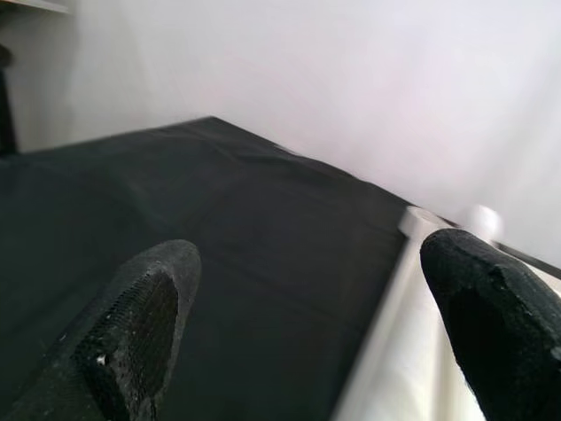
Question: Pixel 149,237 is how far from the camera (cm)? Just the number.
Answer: 32.0

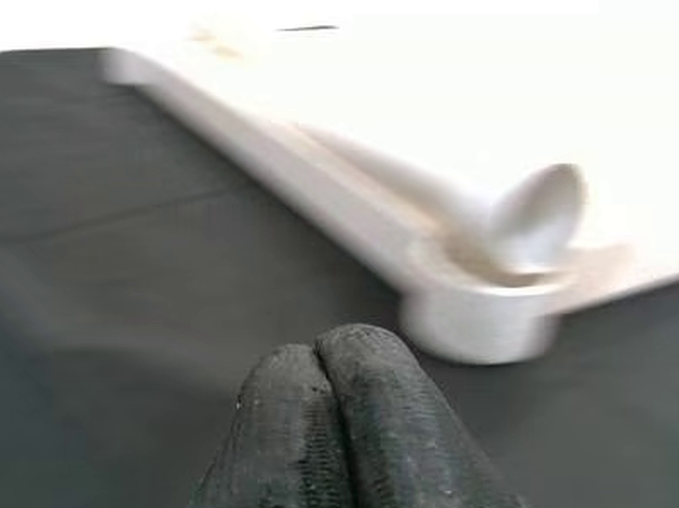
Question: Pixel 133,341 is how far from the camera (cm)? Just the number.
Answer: 25.0

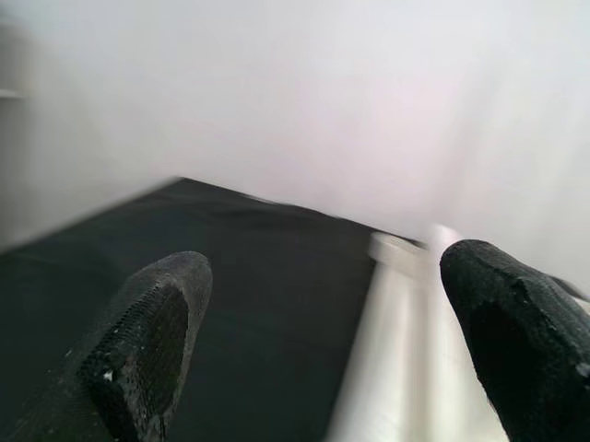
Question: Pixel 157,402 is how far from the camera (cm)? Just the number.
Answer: 6.8

